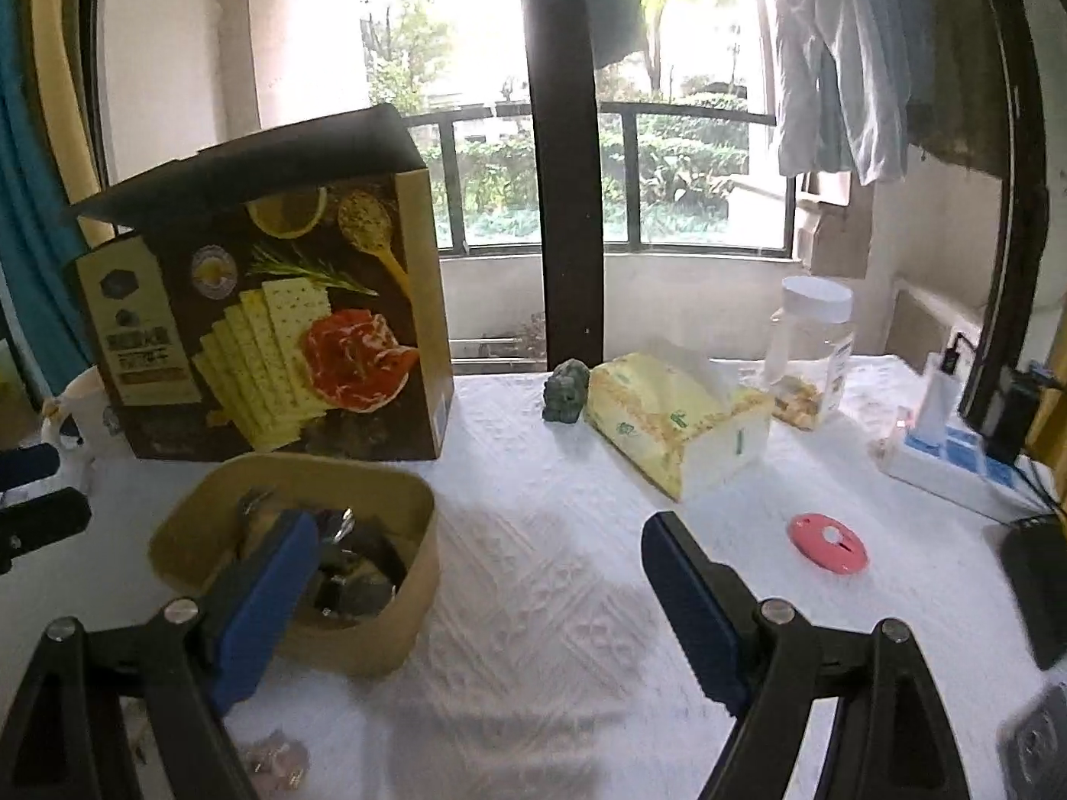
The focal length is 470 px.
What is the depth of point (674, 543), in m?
0.095
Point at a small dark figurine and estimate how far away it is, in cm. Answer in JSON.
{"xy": [568, 382], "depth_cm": 37.9}
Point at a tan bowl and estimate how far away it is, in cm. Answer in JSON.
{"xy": [195, 540], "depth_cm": 25.0}
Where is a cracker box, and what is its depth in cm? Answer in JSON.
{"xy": [267, 302], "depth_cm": 30.0}
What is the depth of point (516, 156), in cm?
187.5
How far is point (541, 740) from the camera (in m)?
0.161
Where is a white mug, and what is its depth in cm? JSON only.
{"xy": [85, 399], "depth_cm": 35.2}
